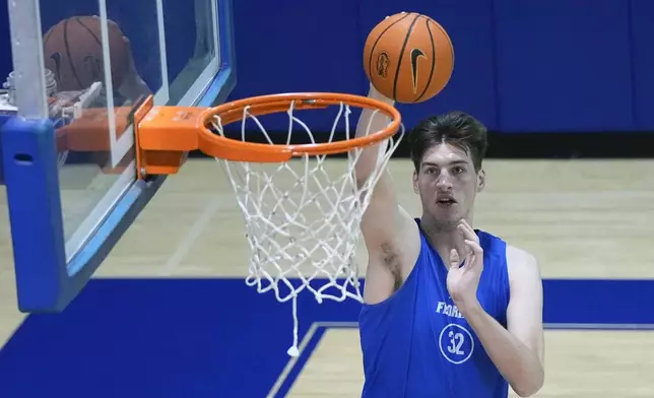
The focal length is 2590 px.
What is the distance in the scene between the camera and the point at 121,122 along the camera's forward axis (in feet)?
23.5

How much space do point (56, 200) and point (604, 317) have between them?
22.5ft

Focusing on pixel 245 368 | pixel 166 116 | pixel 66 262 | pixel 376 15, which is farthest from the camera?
pixel 376 15

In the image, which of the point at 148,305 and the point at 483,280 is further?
the point at 148,305

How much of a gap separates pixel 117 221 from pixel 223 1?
2859mm

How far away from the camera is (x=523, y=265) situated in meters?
7.61

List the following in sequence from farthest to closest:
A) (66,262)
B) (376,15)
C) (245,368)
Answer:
1. (376,15)
2. (245,368)
3. (66,262)

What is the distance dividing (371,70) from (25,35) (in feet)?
6.00

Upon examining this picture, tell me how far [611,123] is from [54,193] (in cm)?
1132

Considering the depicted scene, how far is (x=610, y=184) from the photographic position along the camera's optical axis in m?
16.0

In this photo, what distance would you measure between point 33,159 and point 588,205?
9.77m

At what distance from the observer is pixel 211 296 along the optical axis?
521 inches

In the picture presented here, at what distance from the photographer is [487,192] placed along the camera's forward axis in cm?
1586

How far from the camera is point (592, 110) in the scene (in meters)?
17.0

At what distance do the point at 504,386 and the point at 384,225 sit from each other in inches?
25.2

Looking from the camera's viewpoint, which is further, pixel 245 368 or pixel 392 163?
pixel 392 163

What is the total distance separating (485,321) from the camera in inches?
274

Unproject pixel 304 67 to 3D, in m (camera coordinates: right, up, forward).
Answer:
(-0.15, 0.89, 17.45)

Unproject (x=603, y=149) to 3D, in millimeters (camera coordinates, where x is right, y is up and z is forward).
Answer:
(1846, 328, 17250)

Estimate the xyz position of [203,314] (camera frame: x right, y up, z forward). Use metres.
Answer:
(-0.61, -0.57, 12.88)

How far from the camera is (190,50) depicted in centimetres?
906

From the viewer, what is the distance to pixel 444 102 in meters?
17.2

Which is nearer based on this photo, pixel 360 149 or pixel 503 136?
pixel 360 149
